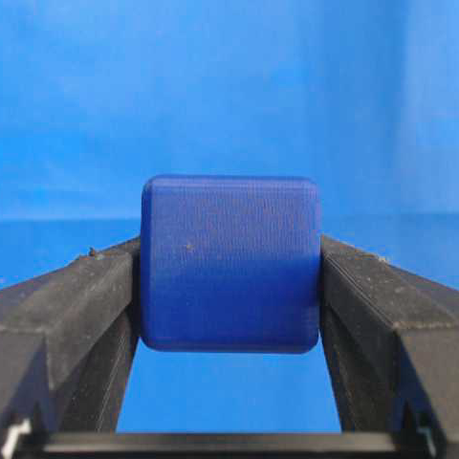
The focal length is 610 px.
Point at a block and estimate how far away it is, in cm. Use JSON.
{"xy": [230, 262], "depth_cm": 14.4}
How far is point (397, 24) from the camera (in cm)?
41.4
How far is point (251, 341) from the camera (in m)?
0.14
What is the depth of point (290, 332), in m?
0.14
